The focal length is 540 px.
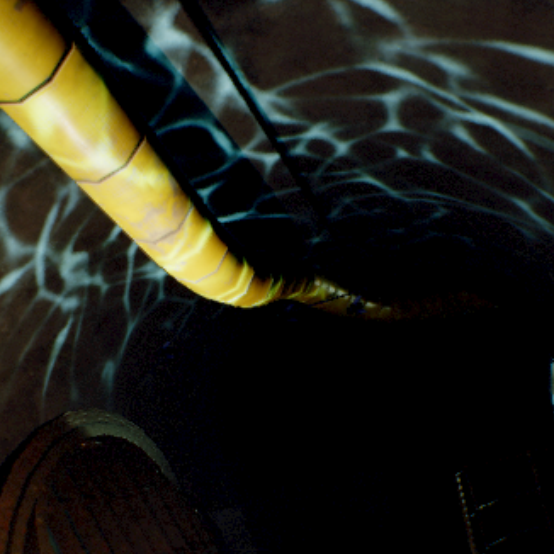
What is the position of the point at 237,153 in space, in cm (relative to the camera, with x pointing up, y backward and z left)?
(77, -375, 29)

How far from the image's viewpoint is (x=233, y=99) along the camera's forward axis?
128 inches

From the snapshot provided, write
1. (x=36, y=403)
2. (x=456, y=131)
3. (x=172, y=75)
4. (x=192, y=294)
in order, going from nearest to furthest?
(x=172, y=75)
(x=456, y=131)
(x=36, y=403)
(x=192, y=294)

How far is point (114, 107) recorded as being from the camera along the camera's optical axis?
2.36 m

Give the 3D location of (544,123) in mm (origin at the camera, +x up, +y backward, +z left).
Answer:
(687, -2890, -1244)

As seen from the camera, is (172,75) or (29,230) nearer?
(172,75)

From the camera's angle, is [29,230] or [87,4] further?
[29,230]

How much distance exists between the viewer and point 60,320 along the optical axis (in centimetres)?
423

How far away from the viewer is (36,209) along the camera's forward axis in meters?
3.52

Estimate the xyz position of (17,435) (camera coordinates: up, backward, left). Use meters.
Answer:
(-1.25, -3.97, 2.06)

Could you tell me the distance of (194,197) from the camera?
3.00 metres

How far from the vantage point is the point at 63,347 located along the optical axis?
4367 millimetres

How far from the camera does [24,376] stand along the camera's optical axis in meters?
4.03

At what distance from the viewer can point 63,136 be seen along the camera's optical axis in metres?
2.28

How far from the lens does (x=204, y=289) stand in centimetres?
344

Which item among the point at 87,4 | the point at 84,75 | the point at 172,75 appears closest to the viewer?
the point at 84,75

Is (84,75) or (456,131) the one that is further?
(456,131)

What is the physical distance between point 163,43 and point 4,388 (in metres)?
2.67

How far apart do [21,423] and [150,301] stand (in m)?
1.66

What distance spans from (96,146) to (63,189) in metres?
1.35

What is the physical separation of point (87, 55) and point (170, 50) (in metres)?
0.64

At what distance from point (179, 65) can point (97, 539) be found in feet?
11.5

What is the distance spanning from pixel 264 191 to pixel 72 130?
2155 millimetres
